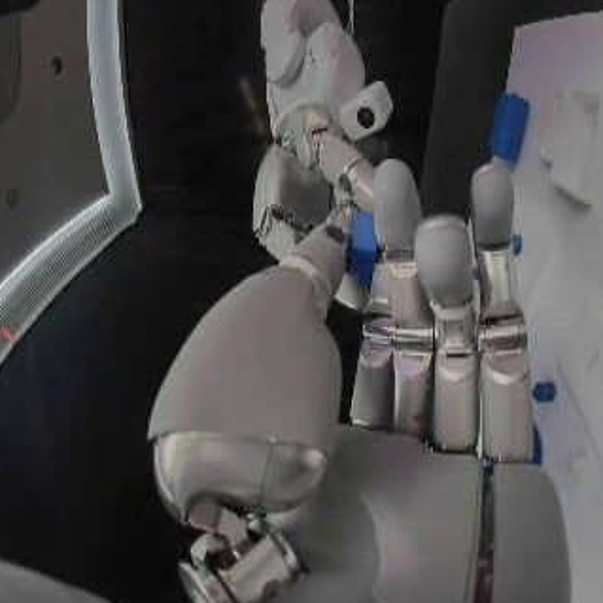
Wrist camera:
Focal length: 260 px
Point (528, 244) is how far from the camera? 17.0 cm.
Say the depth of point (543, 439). 14.0 cm.
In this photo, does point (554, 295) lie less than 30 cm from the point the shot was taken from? Yes.
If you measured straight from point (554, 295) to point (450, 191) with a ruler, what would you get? 31.6 cm.
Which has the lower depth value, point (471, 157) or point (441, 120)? Point (471, 157).
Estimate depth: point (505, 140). 18.2 cm.
